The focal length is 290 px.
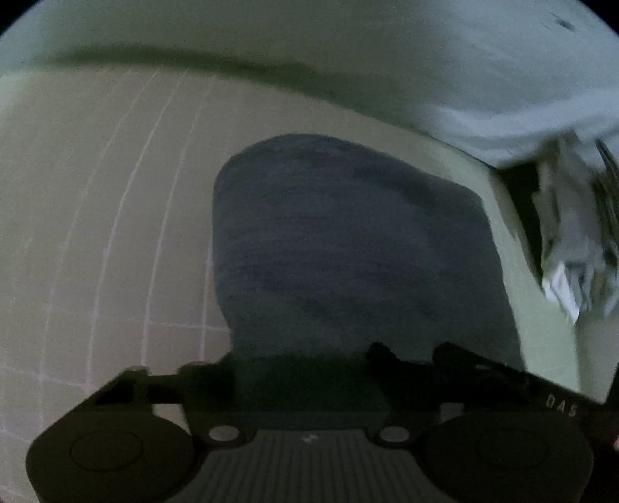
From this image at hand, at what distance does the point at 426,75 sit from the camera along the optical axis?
30.3 cm

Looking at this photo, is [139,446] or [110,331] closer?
[139,446]

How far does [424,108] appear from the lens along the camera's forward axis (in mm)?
376

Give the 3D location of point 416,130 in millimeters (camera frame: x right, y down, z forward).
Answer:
(185, -230, 437)

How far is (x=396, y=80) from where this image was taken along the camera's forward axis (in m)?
0.320

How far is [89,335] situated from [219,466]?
0.561ft

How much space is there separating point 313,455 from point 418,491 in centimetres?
2.3

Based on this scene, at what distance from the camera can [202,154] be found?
248mm

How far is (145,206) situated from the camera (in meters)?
0.204

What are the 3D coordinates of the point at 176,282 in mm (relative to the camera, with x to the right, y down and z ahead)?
(-98, 15, 194)

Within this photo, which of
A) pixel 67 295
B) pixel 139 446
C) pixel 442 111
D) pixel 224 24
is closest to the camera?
pixel 139 446

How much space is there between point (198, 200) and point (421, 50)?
31.2 centimetres

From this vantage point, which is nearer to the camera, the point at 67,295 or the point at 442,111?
the point at 67,295

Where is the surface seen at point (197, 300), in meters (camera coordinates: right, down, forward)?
(-0.081, 0.028, 0.196)

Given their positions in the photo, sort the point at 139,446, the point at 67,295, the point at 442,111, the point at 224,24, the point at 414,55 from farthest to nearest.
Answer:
1. the point at 442,111
2. the point at 414,55
3. the point at 224,24
4. the point at 67,295
5. the point at 139,446

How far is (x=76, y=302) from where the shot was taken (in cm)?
15.3

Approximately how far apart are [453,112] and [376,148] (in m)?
0.165

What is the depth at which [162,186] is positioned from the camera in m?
0.218

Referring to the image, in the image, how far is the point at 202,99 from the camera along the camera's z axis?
0.277 meters

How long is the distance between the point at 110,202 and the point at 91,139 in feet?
0.284

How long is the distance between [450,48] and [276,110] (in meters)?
0.239

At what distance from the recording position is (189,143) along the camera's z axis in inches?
9.71
